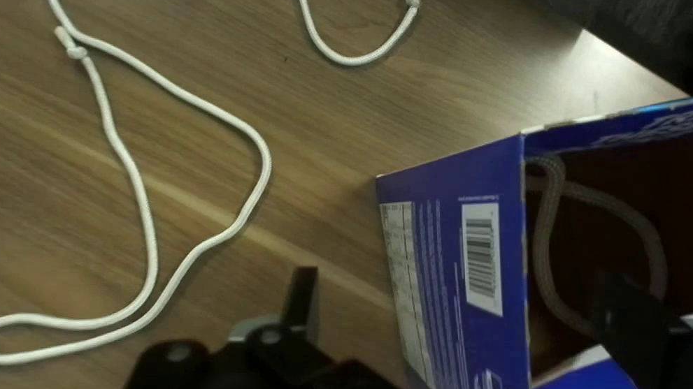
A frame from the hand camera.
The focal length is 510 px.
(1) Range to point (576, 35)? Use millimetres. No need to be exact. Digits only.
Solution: 436
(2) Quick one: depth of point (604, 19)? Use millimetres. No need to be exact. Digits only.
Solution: 1215
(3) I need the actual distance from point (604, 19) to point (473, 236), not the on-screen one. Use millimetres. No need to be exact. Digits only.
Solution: 1223
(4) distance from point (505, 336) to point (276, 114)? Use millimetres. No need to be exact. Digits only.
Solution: 262
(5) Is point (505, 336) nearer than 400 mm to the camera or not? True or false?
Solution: True
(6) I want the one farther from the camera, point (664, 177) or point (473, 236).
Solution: point (664, 177)
